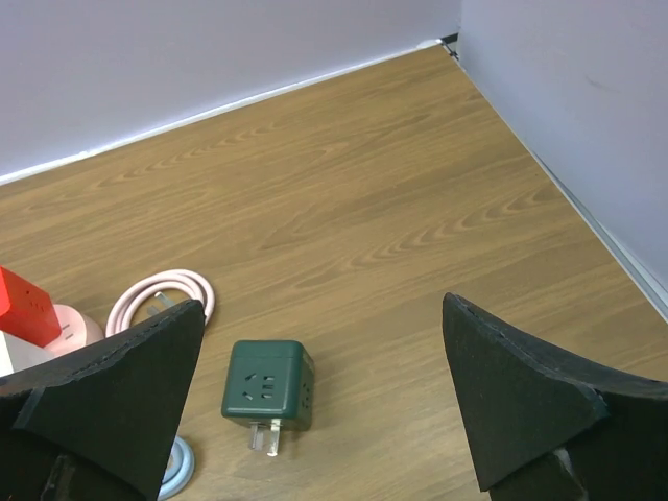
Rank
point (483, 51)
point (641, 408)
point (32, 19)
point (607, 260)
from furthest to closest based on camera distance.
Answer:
1. point (483, 51)
2. point (32, 19)
3. point (607, 260)
4. point (641, 408)

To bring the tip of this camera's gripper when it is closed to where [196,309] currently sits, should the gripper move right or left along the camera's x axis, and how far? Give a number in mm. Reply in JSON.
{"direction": "left", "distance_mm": 44}

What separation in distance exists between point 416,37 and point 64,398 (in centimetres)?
63.3

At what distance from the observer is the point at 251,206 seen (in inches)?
18.42

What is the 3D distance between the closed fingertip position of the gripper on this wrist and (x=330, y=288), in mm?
248

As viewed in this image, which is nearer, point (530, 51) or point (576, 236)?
point (576, 236)

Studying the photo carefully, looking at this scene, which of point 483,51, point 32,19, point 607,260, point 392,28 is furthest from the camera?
point 392,28

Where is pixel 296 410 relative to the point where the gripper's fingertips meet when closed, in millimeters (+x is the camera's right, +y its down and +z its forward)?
(-22, 89, 135)

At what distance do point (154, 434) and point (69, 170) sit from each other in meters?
0.561

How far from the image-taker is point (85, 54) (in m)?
0.480

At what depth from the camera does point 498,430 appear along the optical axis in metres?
0.099

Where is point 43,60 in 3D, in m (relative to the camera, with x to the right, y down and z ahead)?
(-0.339, -0.224, 0.472)

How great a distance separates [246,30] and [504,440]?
0.549 metres

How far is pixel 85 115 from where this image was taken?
537mm

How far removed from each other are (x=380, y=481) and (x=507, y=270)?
0.212 m

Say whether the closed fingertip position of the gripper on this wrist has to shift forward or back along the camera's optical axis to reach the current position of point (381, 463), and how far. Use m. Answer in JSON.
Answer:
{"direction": "forward", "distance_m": 0.158}

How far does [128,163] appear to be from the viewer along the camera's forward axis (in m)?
0.540

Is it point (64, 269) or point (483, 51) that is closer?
point (64, 269)

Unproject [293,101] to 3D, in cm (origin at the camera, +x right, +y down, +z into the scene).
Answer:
(-5.7, -20.7, 55.9)

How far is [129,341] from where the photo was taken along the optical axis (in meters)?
0.102

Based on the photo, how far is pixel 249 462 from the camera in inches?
12.68

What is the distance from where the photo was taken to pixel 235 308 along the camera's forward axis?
39.9 cm

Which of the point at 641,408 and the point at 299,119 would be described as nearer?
the point at 641,408

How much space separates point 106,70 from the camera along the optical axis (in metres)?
0.502

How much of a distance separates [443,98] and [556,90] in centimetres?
13.9

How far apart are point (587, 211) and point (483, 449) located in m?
0.386

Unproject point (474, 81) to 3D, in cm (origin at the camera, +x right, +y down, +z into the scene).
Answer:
(19.0, -23.6, 56.2)
